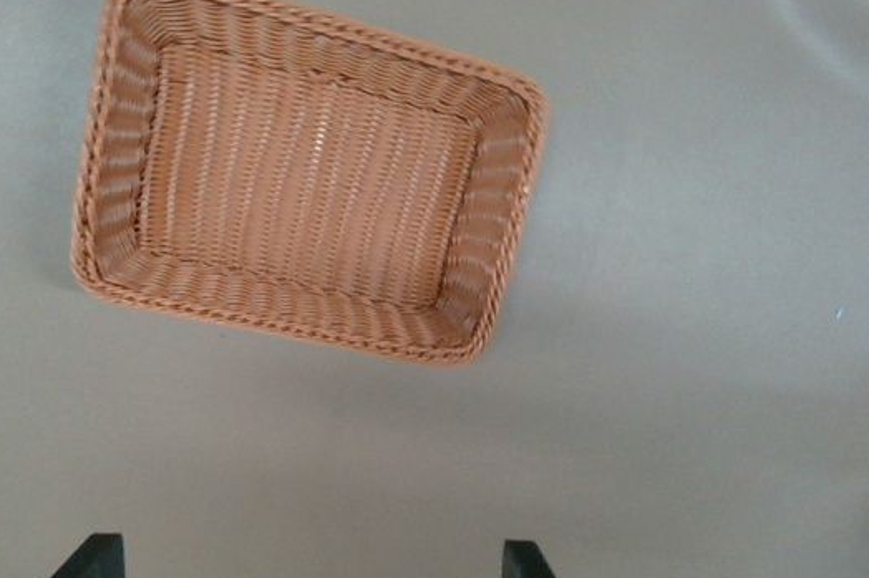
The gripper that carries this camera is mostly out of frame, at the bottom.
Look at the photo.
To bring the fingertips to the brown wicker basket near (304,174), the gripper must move 0.034 metres left, 0.162 metres up and 0.399 metres forward.
